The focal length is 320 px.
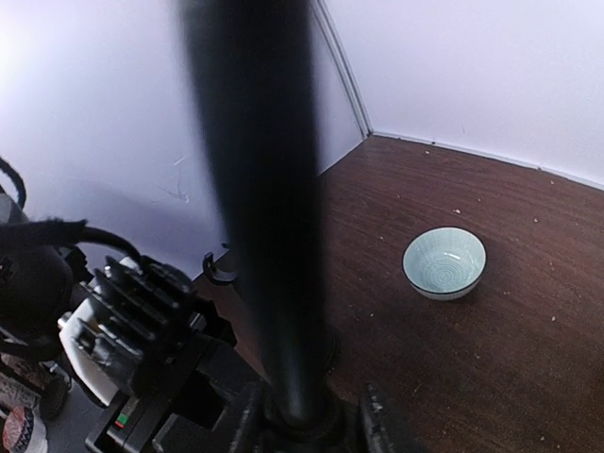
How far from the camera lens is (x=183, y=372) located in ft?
0.417

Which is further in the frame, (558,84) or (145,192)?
(145,192)

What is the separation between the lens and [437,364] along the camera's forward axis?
340 millimetres

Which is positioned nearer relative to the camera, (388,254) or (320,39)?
(388,254)

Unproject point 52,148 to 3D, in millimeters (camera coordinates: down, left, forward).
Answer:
(-142, 476, 458)

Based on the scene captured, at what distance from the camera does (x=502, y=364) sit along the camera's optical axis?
0.989ft

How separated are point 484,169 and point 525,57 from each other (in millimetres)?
235

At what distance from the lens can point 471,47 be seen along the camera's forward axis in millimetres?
481

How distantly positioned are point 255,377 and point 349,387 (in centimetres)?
27.6

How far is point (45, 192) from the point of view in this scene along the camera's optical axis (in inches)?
18.59

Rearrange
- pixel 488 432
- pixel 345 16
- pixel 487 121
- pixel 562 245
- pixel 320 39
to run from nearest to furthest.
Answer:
pixel 488 432, pixel 562 245, pixel 487 121, pixel 345 16, pixel 320 39

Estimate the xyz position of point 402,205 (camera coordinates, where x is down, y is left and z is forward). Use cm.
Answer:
(-3.6, -17.9, 58.0)

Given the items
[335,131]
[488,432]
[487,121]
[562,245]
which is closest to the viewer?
[488,432]

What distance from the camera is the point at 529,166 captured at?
512mm

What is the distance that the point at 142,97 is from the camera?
0.535 metres

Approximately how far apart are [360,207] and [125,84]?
521 mm

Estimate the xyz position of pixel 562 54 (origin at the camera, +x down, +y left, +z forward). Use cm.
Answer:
(-27.4, -41.3, 34.8)

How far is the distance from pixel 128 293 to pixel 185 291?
16 millimetres

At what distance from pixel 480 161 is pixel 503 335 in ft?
1.257

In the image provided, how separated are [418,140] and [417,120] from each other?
52 mm

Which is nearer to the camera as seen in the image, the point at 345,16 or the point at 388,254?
the point at 388,254

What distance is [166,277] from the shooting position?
0.254ft

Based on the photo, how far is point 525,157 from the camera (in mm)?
530
